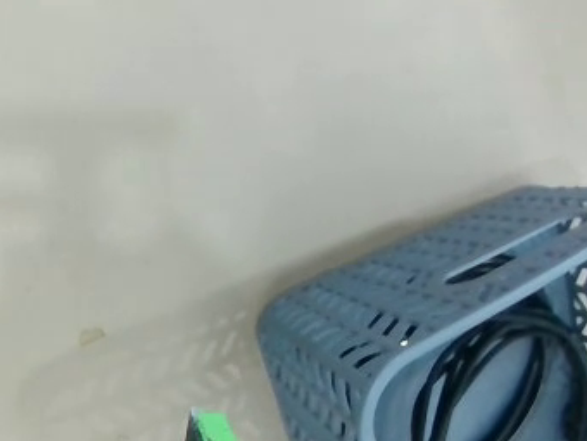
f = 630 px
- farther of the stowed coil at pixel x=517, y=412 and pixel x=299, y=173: The stowed coil at pixel x=517, y=412
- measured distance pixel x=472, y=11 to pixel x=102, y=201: 0.195 metres
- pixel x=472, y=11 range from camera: 0.283 metres
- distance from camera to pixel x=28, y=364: 0.265 metres
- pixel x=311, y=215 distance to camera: 0.287 metres
